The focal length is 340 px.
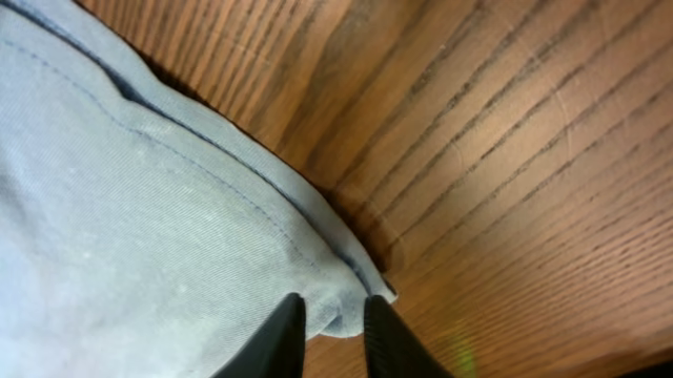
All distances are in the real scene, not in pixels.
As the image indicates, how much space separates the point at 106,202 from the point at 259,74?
83mm

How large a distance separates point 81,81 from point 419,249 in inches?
4.82

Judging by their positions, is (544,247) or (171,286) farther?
(171,286)

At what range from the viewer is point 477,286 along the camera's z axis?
0.441 ft

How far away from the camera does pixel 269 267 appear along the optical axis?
5.26 inches

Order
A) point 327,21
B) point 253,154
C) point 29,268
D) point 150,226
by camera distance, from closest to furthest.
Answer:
point 327,21
point 253,154
point 150,226
point 29,268

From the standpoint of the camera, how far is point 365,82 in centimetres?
9.2

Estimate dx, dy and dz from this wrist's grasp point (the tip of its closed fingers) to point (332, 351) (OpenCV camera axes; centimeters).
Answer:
(0.0, 4.9, 7.9)

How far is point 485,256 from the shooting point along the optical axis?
125 millimetres

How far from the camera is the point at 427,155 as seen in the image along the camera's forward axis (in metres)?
0.103

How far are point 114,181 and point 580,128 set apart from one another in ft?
0.493

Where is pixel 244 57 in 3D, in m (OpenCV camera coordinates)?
(-0.024, -0.035, 0.091)

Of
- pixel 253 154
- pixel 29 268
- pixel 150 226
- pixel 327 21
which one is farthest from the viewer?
pixel 29 268

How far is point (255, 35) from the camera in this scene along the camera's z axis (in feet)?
0.287

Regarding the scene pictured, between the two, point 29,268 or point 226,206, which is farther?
point 29,268

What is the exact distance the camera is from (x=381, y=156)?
10.5cm

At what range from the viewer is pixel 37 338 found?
20.1 centimetres

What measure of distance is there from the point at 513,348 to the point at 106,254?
18.8 cm

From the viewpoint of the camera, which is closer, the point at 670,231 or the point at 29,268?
the point at 670,231

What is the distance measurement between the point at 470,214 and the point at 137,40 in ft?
0.370

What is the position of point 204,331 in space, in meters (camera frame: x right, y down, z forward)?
(-0.063, 0.070, 0.165)

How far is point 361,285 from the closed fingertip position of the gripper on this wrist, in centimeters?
4.0

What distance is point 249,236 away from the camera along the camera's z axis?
12.7 cm

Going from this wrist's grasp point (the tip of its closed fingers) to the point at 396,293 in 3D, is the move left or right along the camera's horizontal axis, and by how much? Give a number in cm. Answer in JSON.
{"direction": "right", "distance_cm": 2.7}

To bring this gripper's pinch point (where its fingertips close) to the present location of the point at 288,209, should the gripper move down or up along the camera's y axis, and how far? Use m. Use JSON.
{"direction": "up", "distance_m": 0.027}

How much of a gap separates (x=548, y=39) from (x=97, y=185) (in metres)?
0.149

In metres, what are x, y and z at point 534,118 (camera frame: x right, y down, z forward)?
(0.055, -0.019, 0.093)
